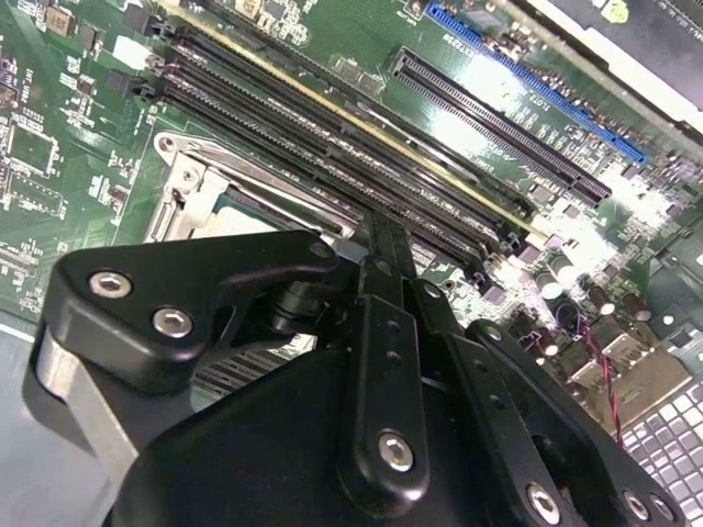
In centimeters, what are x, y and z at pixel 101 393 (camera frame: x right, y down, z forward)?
(-3.8, 2.0, 6.5)

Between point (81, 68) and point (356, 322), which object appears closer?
point (356, 322)

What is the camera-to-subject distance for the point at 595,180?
0.15m

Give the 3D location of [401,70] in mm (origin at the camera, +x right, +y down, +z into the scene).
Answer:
(17, -61, 139)

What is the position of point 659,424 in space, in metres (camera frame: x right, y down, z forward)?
(0.120, 0.063, 0.167)

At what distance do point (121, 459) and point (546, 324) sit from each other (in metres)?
0.18

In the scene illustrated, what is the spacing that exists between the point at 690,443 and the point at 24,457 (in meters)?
0.25

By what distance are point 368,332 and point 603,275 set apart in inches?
5.67

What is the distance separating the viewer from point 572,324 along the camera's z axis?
0.18 meters

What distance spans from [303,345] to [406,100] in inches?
4.66

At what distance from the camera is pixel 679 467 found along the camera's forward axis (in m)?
0.15

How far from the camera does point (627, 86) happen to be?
8.2cm

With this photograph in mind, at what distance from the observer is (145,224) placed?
18.1 centimetres

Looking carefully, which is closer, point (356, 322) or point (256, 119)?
point (356, 322)

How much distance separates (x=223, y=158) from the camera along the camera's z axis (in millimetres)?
164

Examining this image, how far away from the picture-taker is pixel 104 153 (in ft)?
0.55

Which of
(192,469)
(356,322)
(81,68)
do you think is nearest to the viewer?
(192,469)

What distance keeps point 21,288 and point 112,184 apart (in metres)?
0.08

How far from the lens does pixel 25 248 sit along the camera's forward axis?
0.19 metres

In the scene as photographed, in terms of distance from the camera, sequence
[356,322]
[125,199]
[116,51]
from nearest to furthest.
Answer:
[356,322]
[116,51]
[125,199]

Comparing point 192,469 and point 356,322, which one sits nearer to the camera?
point 192,469

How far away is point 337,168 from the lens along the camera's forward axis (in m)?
0.16

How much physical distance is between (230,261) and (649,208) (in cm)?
16.4
